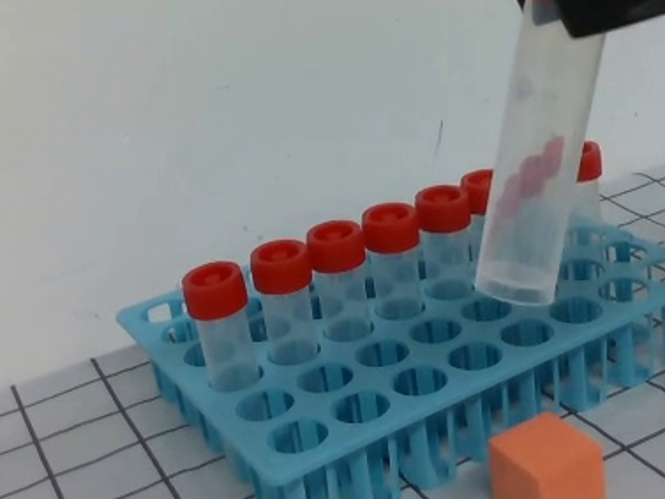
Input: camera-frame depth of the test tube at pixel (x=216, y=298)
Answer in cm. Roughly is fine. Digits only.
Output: 50
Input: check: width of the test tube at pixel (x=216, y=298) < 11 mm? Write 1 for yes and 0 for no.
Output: 0
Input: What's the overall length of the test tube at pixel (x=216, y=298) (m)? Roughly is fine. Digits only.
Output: 0.06
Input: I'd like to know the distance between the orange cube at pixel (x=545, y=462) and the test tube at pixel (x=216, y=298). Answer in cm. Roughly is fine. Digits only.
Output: 16
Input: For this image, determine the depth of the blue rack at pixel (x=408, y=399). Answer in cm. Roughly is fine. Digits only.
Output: 49
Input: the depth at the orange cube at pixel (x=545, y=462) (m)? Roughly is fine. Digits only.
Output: 0.46
